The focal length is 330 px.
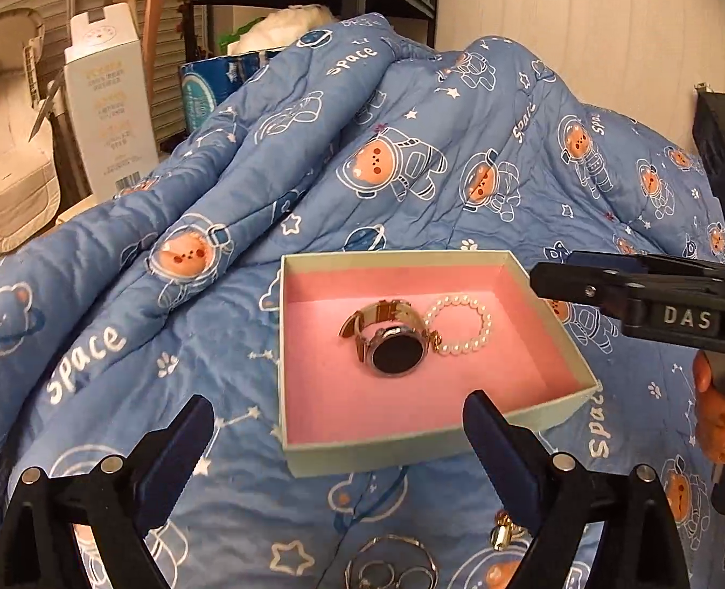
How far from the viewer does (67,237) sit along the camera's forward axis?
163 millimetres

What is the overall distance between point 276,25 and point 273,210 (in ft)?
1.767

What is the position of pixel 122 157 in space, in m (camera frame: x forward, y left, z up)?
(0.354, 0.342, 0.203)

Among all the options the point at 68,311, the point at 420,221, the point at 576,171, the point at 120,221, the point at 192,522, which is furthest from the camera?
the point at 576,171

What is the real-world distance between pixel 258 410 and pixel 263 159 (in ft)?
0.693

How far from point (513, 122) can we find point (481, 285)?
0.227 m

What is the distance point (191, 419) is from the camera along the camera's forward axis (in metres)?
0.085

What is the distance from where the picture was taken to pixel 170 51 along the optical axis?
1.025m

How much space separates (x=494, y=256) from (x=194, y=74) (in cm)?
49.9

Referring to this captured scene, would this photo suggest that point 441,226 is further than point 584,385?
Yes

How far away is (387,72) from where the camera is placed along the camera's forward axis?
1.153 ft

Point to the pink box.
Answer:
(425,457)

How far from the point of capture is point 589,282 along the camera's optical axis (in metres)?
0.130

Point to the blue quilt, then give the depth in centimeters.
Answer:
(340,165), 32.0 centimeters

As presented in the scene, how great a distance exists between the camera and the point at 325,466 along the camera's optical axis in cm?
15.7

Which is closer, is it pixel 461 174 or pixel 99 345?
pixel 99 345

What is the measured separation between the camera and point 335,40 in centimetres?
35.0

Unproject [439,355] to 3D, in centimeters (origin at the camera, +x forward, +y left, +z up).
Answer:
(24.5, -5.9, -4.7)

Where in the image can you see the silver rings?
[390,577]

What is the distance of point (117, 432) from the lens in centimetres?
14.6
